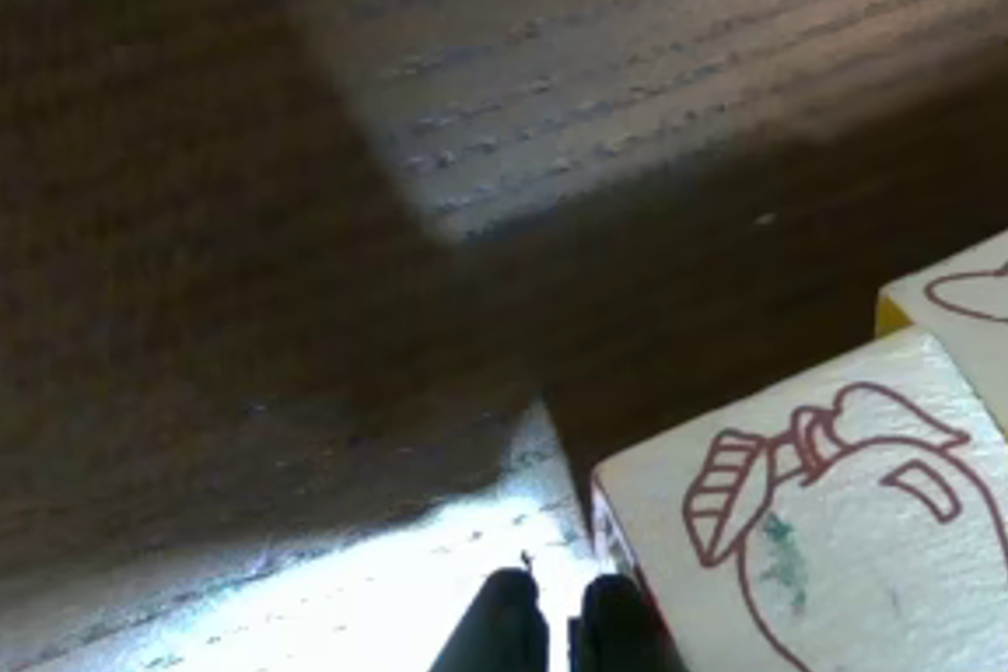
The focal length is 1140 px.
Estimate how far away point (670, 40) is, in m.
0.10
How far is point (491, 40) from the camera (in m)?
0.10
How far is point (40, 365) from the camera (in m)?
0.09
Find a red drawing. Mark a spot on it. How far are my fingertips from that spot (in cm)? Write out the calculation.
Where the fingertips would meet: at (552, 631), depth ≈ 9.5 cm
Red drawing: at (792, 495), depth ≈ 8.6 cm
Ahead = object depth − fingertip depth = 8.6 − 9.5 = -0.9 cm
Right of the fingertips ≈ 1.8 cm
Down from the fingertips ≈ -1.4 cm
Straight-line distance = √(ahead² + right² + down²) = √((-0.9)² + 1.8² + (-1.4)²) = 2.5 cm
